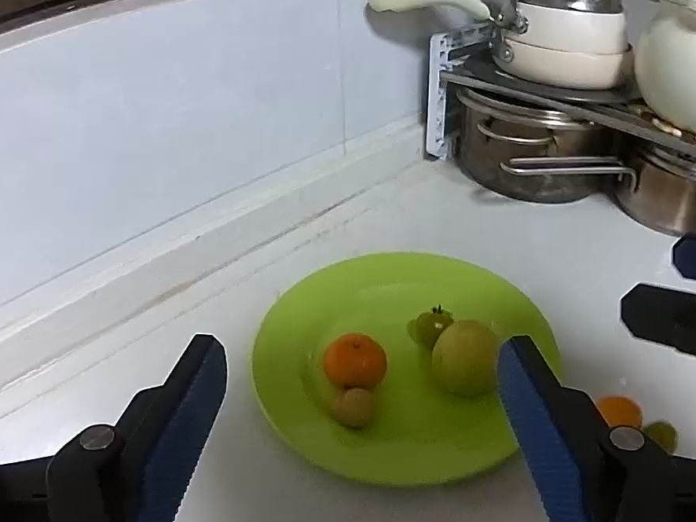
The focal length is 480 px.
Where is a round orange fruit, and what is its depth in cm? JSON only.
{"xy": [356, 359], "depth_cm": 30.8}
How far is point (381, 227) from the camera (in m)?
0.503
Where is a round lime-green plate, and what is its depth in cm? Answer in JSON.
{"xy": [426, 438], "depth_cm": 28.4}
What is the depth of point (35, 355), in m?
0.324
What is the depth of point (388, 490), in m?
0.261
